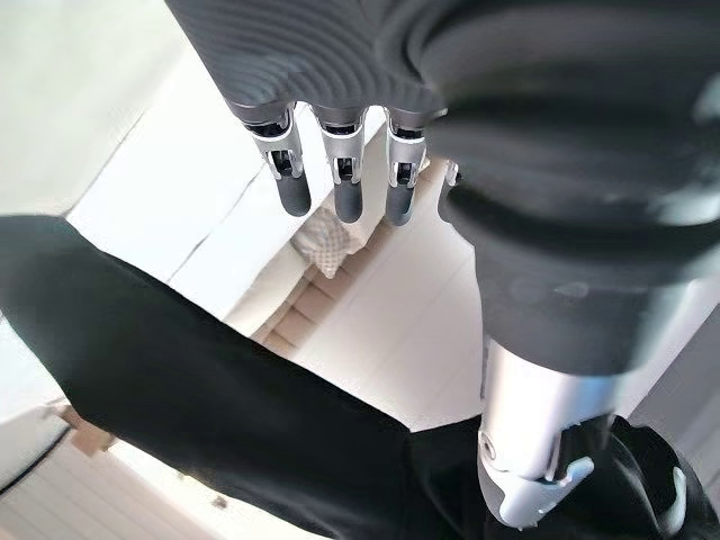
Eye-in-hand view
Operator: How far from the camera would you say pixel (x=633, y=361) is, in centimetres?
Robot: approximately 7.4cm
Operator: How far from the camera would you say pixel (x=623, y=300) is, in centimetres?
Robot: approximately 6.5cm
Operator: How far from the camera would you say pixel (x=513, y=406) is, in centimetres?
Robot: approximately 9.0cm
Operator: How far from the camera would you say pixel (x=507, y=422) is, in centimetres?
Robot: approximately 9.4cm
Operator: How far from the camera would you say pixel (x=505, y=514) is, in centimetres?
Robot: approximately 11.0cm
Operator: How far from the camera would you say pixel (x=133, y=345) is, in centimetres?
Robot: approximately 19.4cm
